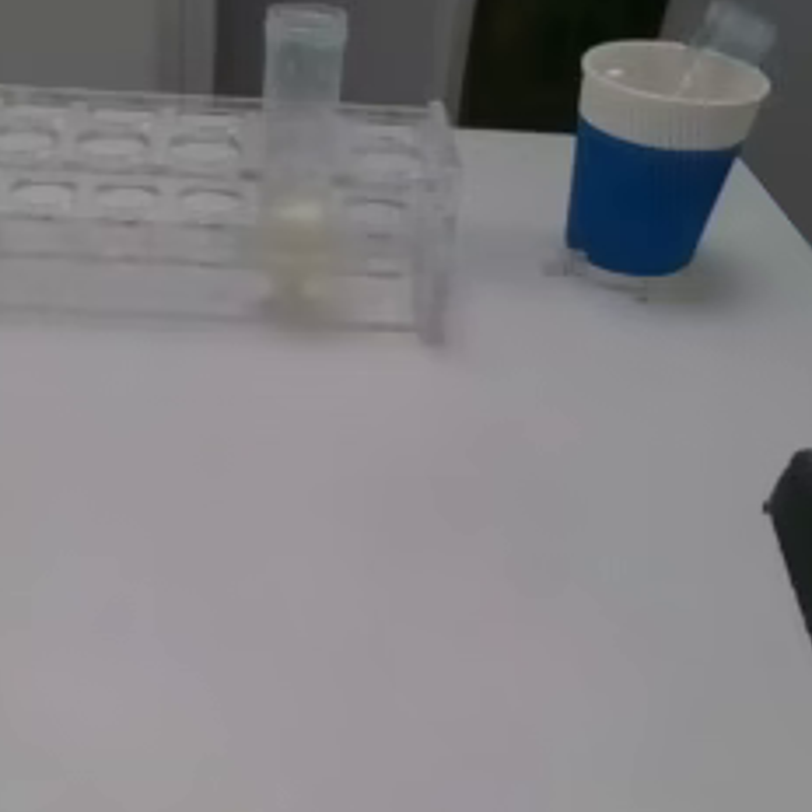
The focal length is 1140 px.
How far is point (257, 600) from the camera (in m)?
0.35
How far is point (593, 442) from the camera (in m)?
0.42
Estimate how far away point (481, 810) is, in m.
0.29
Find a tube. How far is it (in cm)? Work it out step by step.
Location: (302, 169)
Endpoints: (297, 323), (303, 5)
Apparent span = √((303 - 297)² + (323 - 5)²) = 318 px
Actual span ≈ 12.3 cm
Distance from the camera = focal length × actual span / apparent span = 1140 × 12.3 / 318 = 44.1 cm
